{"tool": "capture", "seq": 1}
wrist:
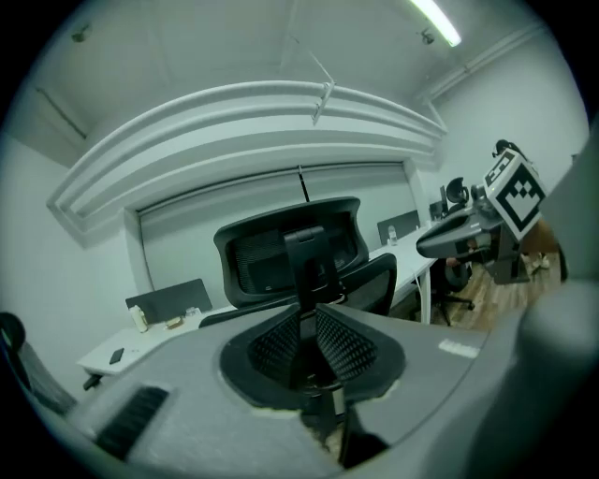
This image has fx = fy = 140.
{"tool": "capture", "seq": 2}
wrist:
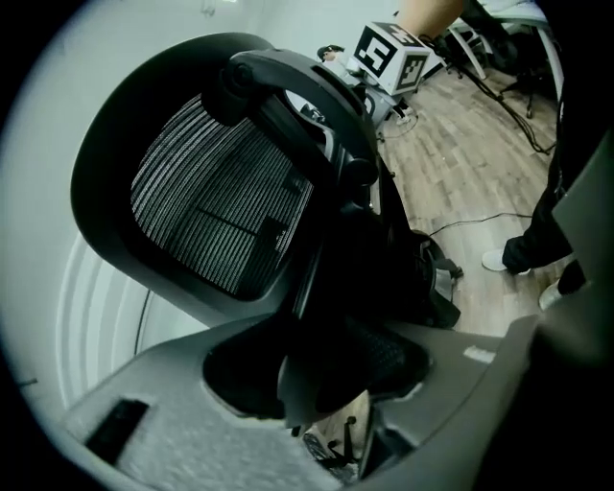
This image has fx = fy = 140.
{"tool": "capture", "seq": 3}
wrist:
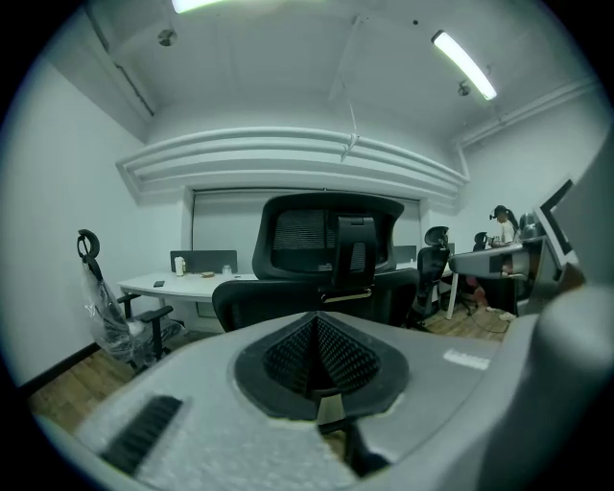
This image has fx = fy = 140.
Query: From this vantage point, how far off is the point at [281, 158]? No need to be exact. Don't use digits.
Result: Five feet
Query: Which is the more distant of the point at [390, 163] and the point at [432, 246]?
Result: The point at [390, 163]
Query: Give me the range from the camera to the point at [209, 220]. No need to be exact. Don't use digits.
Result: Five feet
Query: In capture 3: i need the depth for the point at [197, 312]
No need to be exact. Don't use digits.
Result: Five feet
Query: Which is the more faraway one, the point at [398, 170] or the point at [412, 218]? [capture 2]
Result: The point at [398, 170]
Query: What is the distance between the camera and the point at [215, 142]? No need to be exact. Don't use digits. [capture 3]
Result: Four feet
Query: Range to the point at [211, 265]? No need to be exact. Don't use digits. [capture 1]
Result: Four feet
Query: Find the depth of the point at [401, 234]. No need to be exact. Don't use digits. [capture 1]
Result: Four feet
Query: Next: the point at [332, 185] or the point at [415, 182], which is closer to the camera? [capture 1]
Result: The point at [332, 185]
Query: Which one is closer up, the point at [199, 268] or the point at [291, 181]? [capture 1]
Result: The point at [199, 268]
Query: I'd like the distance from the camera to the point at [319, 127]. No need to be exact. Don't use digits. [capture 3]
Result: Five feet
